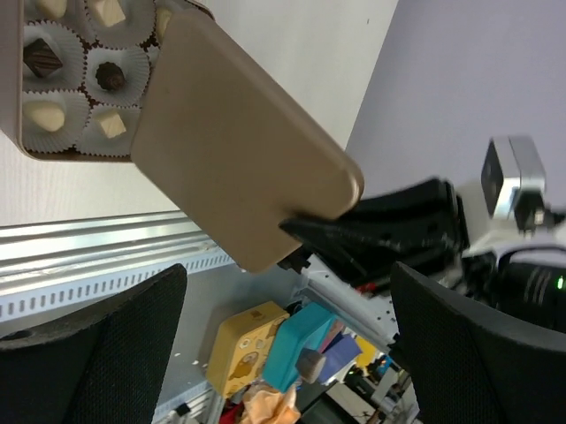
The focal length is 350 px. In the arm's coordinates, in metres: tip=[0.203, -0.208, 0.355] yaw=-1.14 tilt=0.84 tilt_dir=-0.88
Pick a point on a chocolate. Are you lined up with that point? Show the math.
Chocolate: pixel (40, 57)
Where the gripper would land if lowered vertically: (34, 88)
Error right in the picture: about 0.018 m
Error up in the picture: about 0.022 m
Picture right, in the arm's axes = (cos(yaw), sin(yaw)) = (cos(-1.14), sin(-1.14)) = (0.418, -0.909)
Picture up, in the arm's axes = (-sin(yaw), cos(yaw)) = (0.909, 0.418)
Move = error right * picture right + error up * picture up = 0.018 * (0.418, -0.909) + 0.022 * (0.909, 0.418) = (0.028, -0.007) m
Target = tip + move = (0.203, -0.208) + (0.028, -0.007) = (0.231, -0.215) m
Distance to move = sqrt(0.028^2 + (-0.007)^2) = 0.029 m
Lined up (within 0.02 m)? 0.029 >= 0.02, so no
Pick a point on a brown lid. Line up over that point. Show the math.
Brown lid: pixel (225, 141)
Where the gripper would land if lowered vertically: (34, 88)
Error right in the picture: about 0.076 m
Error up in the picture: about -0.022 m
Picture right, in the arm's axes = (cos(yaw), sin(yaw)) = (cos(-1.14), sin(-1.14)) = (0.418, -0.909)
Picture up, in the arm's axes = (-sin(yaw), cos(yaw)) = (0.909, 0.418)
Move = error right * picture right + error up * picture up = 0.076 * (0.418, -0.909) + (-0.022) * (0.909, 0.418) = (0.012, -0.078) m
Target = tip + move = (0.203, -0.208) + (0.012, -0.078) = (0.215, -0.286) m
Distance to move = sqrt(0.012^2 + (-0.078)^2) = 0.079 m
Already lined up (within 0.02 m)? 0.079 >= 0.02, so no
